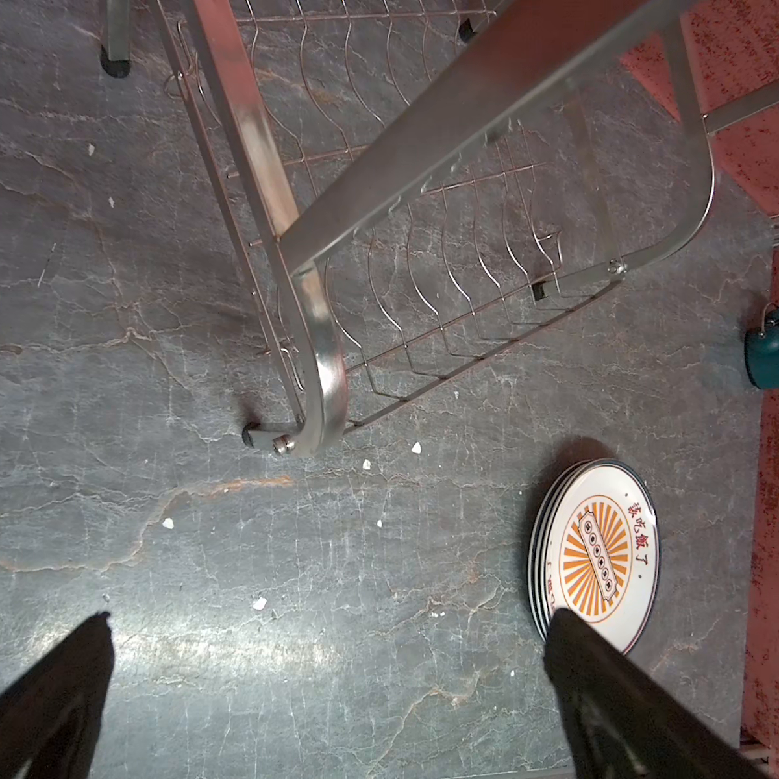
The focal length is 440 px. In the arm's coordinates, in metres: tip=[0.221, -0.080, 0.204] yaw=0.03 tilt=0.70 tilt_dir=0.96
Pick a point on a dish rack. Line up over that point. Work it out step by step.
Dish rack: at (358, 106)
Going straight down, the gripper lands at: (179, 499)
Gap right in the picture ≈ 0.127 m
Gap up in the picture ≈ 0.273 m
Picture right, in the arm's axes = (cos(yaw), sin(yaw)) = (cos(0.03), sin(0.03)) = (1.000, 0.030)
Picture up, in the arm's axes = (-sin(yaw), cos(yaw)) = (-0.030, 1.000)
Move = gap right · picture right + gap up · picture up = 0.127 · (1.000, 0.030) + 0.273 · (-0.030, 1.000) = (0.119, 0.277) m
Goal = tip + move = (0.221, -0.080) + (0.119, 0.277) = (0.340, 0.197) m
Length of the move = √(0.119² + 0.277²) = 0.301 m
Lined up to begin with (within 0.02 m)? 0.301 ≥ 0.02, so no
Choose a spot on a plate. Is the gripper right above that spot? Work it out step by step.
Plate: at (596, 558)
Going straight down, the gripper lands at: (179, 499)
Gap right in the picture ≈ 0.381 m
Gap up in the picture ≈ -0.079 m
Picture right, in the arm's axes = (cos(yaw), sin(yaw)) = (cos(0.03), sin(0.03)) = (1.000, 0.030)
Picture up, in the arm's axes = (-sin(yaw), cos(yaw)) = (-0.030, 1.000)
Move = gap right · picture right + gap up · picture up = 0.381 · (1.000, 0.030) + (-0.079) · (-0.030, 1.000) = (0.383, -0.068) m
Goal = tip + move = (0.221, -0.080) + (0.383, -0.068) = (0.604, -0.148) m
Length of the move = √(0.383² + (-0.068)²) = 0.389 m
Lined up (within 0.02 m)? 0.389 ≥ 0.02, so no
